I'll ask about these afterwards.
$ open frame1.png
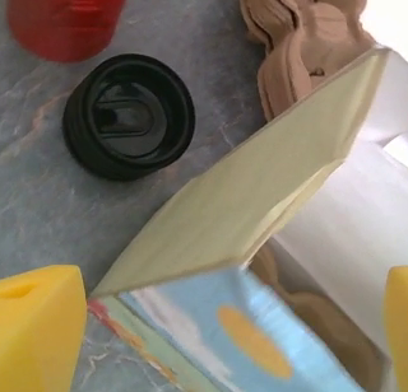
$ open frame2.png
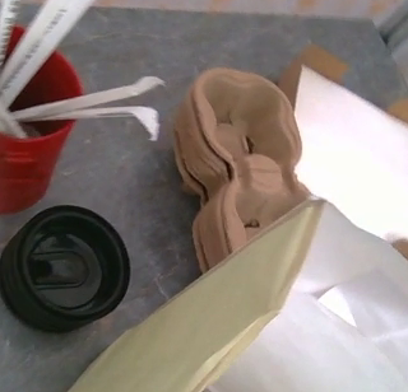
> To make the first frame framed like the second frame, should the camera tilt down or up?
up
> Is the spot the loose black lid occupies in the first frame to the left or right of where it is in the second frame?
right
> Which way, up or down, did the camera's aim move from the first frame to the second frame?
up
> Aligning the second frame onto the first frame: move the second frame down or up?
up
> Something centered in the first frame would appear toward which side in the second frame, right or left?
left
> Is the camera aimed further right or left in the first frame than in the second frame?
left
